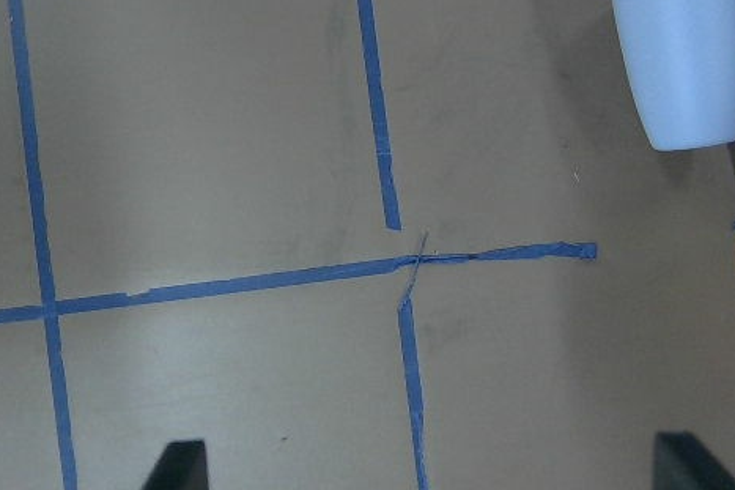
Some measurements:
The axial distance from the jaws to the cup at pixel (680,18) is 291 mm.
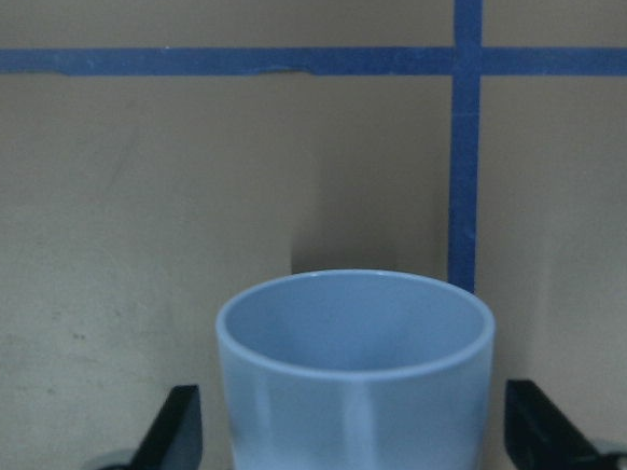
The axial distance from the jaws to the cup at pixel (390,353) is 19 mm.
